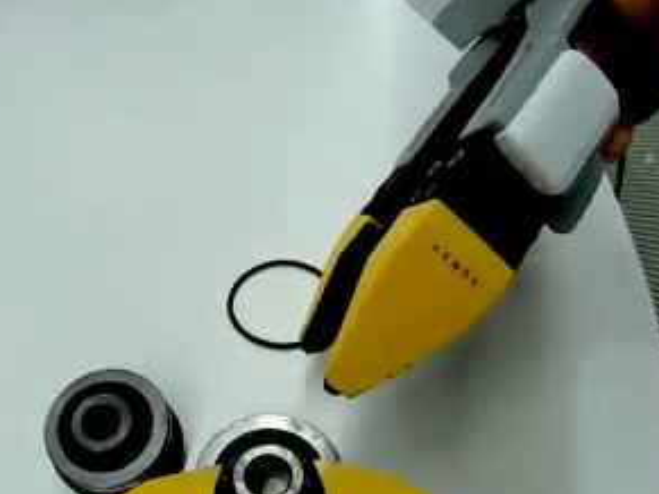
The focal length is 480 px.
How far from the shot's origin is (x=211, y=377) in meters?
0.164

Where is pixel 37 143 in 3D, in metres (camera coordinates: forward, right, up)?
(0.268, -0.189, 0.069)

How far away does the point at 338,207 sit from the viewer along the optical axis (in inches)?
9.11

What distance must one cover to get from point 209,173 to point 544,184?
187mm

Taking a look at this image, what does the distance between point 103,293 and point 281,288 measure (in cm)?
7.7

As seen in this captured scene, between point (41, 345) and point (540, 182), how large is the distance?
18.3 centimetres

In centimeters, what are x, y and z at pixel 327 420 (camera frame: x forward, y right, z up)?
(15.6, 0.0, -5.9)

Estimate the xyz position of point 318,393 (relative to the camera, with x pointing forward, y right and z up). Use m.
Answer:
(0.163, -0.003, -0.051)

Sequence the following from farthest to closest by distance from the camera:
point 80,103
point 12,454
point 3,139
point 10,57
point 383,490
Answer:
point 10,57 → point 80,103 → point 3,139 → point 12,454 → point 383,490

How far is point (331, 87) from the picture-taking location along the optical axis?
0.320 meters

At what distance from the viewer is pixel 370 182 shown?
0.809 ft

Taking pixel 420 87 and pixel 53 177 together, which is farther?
pixel 420 87

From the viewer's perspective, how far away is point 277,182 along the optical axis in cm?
24.3

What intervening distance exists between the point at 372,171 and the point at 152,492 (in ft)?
0.661

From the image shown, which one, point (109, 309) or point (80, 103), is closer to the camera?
point (109, 309)

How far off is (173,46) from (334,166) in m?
0.224

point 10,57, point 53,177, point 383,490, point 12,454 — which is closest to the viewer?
point 383,490

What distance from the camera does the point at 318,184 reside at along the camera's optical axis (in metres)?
0.243

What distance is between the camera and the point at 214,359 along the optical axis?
6.69 inches

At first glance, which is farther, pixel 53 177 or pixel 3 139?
pixel 3 139

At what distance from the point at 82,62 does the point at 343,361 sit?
1.262 feet

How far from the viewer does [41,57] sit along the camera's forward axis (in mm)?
379

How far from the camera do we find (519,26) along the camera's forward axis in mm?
142
